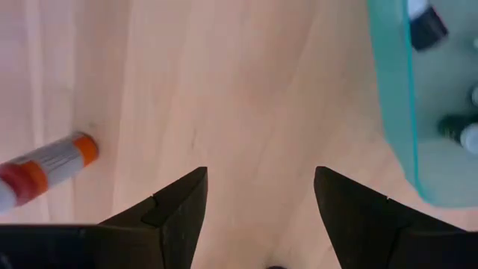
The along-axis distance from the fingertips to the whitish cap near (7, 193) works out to 4.4cm.
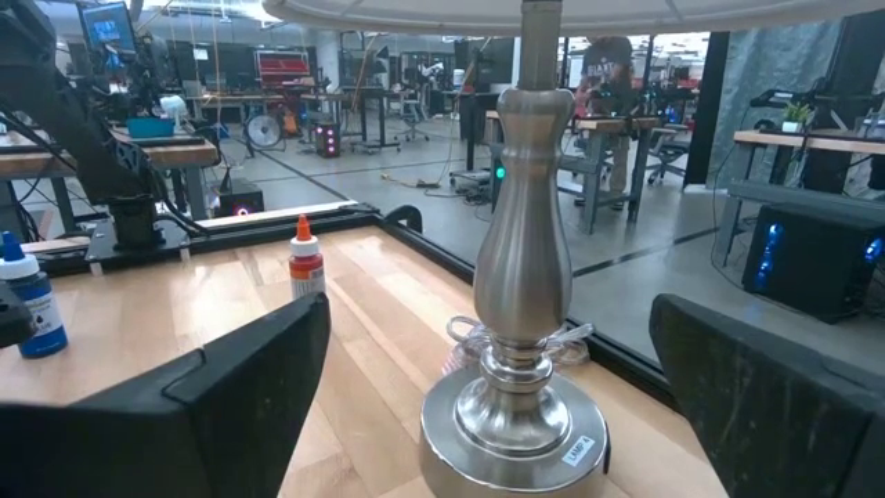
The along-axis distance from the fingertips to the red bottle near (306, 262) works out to 33.4cm.
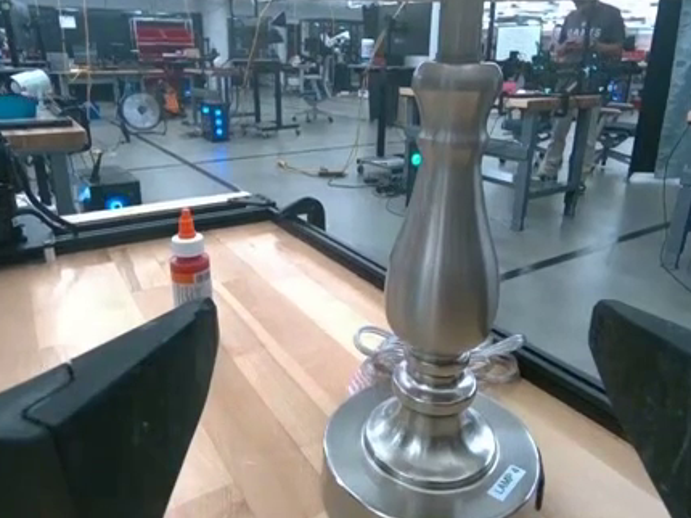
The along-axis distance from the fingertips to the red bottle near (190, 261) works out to 32.6cm.
